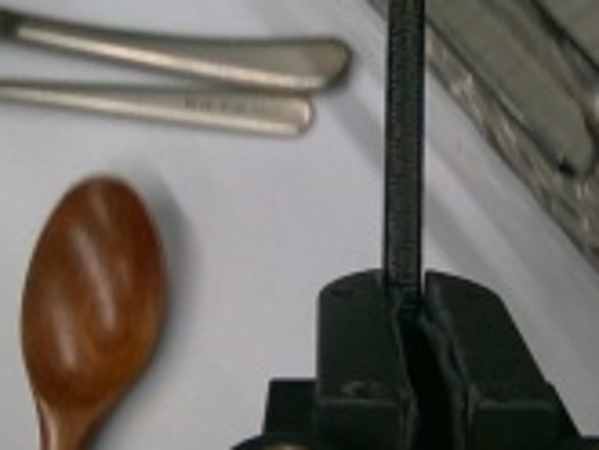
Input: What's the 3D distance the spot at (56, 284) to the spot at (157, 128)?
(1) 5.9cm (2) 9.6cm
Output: 1
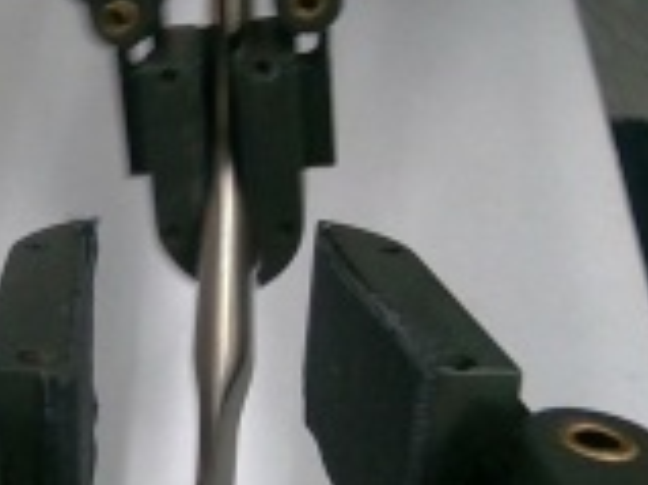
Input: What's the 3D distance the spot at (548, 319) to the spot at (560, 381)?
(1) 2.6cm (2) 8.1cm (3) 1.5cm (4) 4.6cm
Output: 3
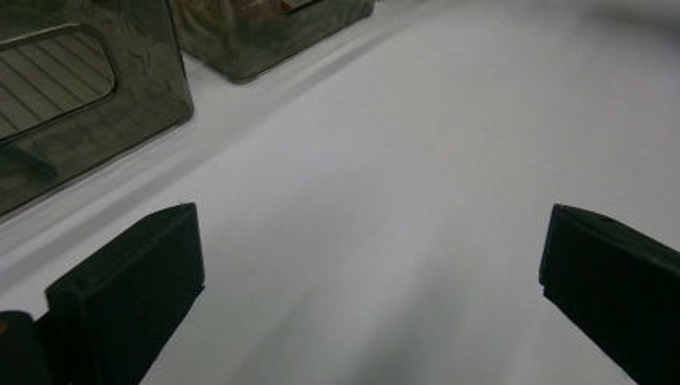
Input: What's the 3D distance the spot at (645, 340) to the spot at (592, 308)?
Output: 1.0cm
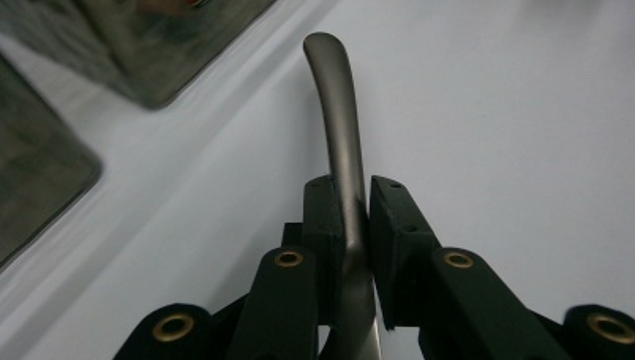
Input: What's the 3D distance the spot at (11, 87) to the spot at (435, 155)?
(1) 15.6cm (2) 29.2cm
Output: 1
